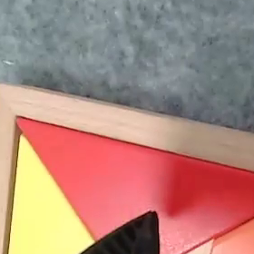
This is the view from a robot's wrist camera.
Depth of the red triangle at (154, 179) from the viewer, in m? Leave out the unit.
0.132
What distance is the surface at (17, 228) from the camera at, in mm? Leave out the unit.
158
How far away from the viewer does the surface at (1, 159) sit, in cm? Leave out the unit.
15.6
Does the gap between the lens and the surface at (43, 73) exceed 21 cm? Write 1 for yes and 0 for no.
0
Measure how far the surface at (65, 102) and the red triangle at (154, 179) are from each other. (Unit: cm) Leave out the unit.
3.9
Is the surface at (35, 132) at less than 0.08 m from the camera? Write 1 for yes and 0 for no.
0
